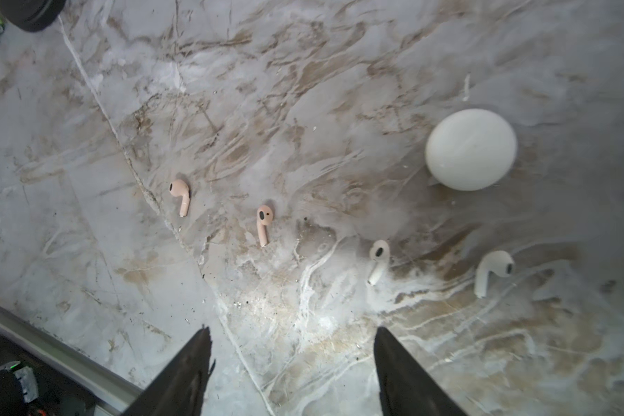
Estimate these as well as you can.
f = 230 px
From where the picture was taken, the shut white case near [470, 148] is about 15 centimeters away.
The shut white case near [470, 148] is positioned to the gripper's right.
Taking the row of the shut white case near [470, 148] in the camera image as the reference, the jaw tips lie below it.
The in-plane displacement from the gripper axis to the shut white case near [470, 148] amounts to 12 centimeters to the right and 5 centimeters up.
